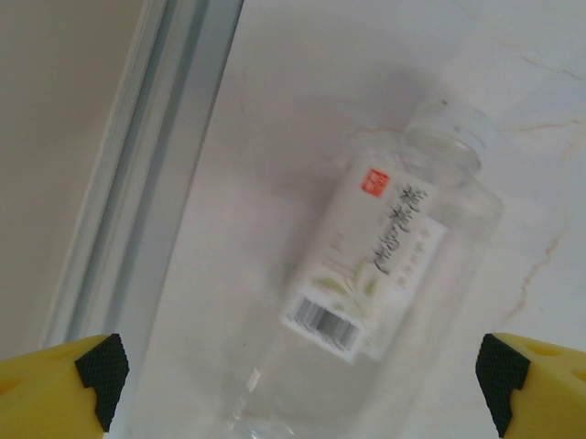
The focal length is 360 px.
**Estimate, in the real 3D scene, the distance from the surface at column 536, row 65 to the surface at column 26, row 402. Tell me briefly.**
Best guess: 26.6 centimeters.

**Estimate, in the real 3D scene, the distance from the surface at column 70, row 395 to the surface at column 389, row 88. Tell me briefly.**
Best guess: 20.3 centimeters.

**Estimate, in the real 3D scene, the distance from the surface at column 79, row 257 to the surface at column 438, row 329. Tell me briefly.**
Best guess: 20.6 centimeters.

